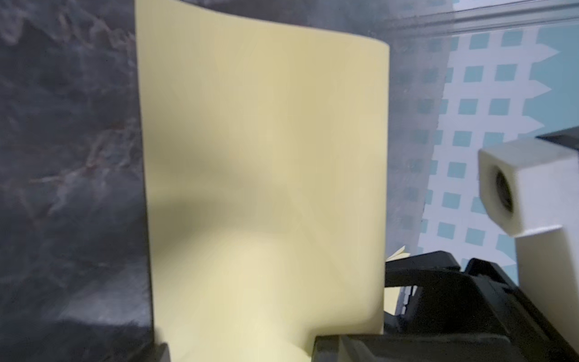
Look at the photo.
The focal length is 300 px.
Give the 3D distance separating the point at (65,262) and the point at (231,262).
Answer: I get 5.9 cm.
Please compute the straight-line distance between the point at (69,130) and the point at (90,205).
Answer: Roughly 1.6 cm in a straight line.
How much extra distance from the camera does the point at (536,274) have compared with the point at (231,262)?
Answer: The point at (536,274) is 4.2 cm farther back.
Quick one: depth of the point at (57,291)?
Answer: Depth: 6.0 cm.
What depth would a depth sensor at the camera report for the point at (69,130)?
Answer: It's about 5.9 cm away.
